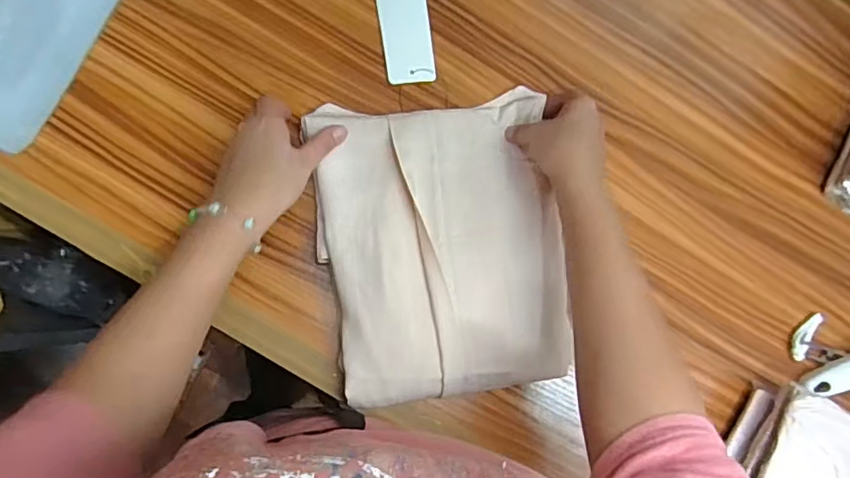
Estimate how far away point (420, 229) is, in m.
0.48
